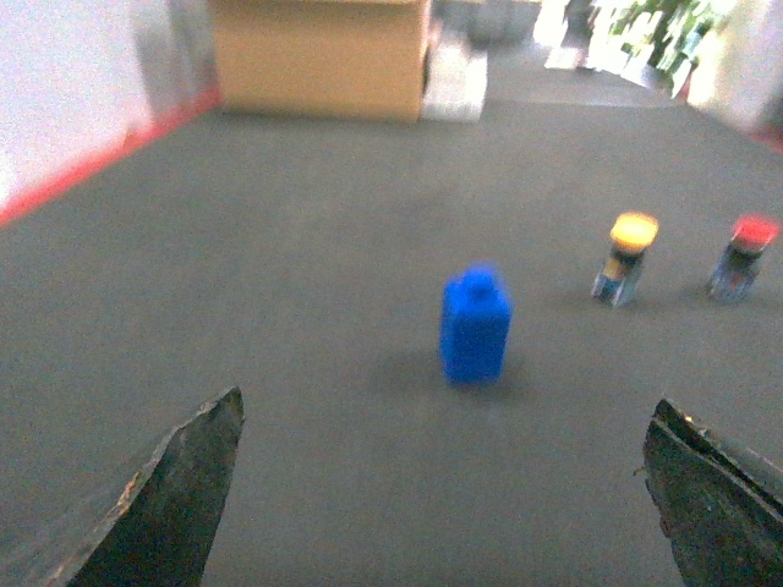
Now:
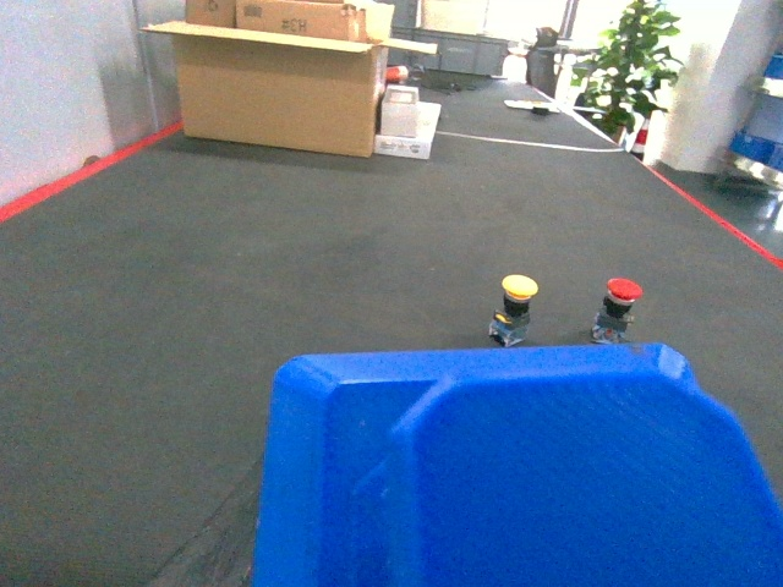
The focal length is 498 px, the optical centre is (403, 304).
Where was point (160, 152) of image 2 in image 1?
[201, 123]
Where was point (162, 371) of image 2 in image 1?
[240, 341]
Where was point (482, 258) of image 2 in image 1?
[562, 215]
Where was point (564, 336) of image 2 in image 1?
[676, 293]
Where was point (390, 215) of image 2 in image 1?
[453, 176]
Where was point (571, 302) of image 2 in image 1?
[673, 257]
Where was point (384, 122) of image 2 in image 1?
[429, 85]
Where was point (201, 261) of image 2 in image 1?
[262, 227]
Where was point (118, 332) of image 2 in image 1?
[186, 301]
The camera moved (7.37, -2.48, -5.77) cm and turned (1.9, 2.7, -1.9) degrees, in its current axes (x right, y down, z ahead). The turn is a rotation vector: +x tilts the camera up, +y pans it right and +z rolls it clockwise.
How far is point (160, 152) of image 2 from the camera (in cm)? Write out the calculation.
Same point in image 1: (201, 123)
Lens distortion: small
Corrected for the turn = (201, 123) rotated by (-1.9, -2.7, 1.9) degrees = (182, 131)
Shift in x = 182 - 160 = 22 px
Pixels from centre = 182 - 403 = -221 px
Depth = (focal length * move right - pixels from centre * move ahead) / shift = (498 * 7.37 - (-221) * (-5.77)) / 22 = (3670.26 - 1275.17) / 22 = 2395.09 / 22 = 108.9 cm
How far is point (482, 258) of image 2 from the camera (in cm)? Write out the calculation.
Same point in image 1: (562, 215)
Lens distortion: small
Corrected for the turn = (562, 215) rotated by (-1.9, -2.7, 1.9) degrees = (538, 238)
Shift in x = 538 - 482 = 56 px
Pixels from centre = 538 - 403 = 135 px
Depth = (focal length * move right - pixels from centre * move ahead) / shift = (498 * 7.37 - 135 * (-5.77)) / 56 = (3670.26 - (-778.95)) / 56 = 4449.21 / 56 = 79.5 cm
